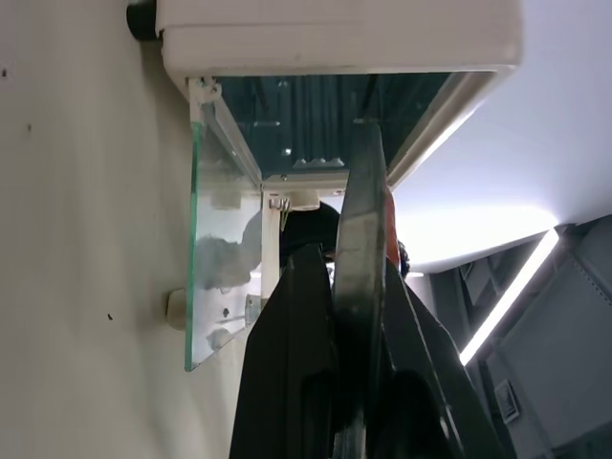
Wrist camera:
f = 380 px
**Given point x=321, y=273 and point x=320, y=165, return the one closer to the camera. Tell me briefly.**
Point x=321, y=273, I think.

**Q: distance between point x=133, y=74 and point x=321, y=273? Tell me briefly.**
My estimate is 16 cm.

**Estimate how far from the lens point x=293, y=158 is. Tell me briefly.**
I'd say 42 cm.

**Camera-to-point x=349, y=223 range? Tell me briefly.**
7 cm from the camera.

